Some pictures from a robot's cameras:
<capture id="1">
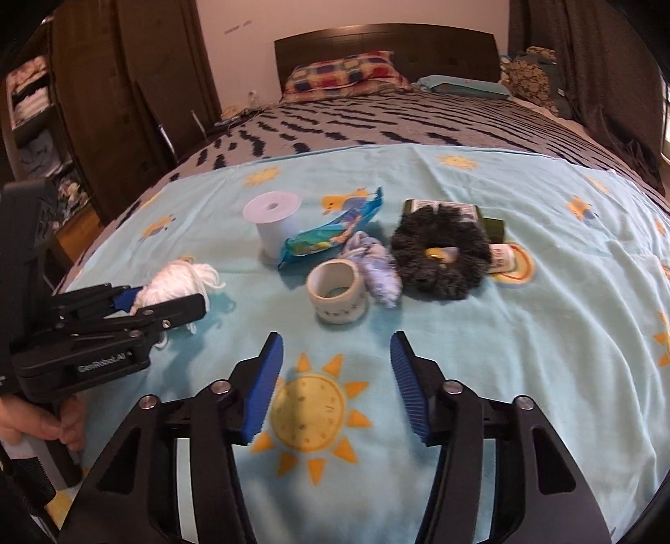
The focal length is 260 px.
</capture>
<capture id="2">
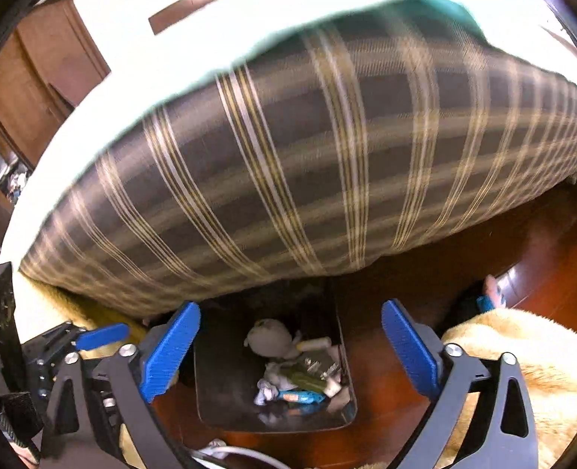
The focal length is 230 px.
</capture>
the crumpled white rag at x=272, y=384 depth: 371 millimeters.
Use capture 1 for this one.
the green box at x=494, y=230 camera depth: 166 millimeters.
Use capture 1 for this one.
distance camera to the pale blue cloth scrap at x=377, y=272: 151 millimeters.
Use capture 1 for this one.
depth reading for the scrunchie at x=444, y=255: 155 millimeters.
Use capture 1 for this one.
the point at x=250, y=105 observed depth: 1490 millimeters.
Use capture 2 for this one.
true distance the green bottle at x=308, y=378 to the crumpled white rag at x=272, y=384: 72 millimeters.
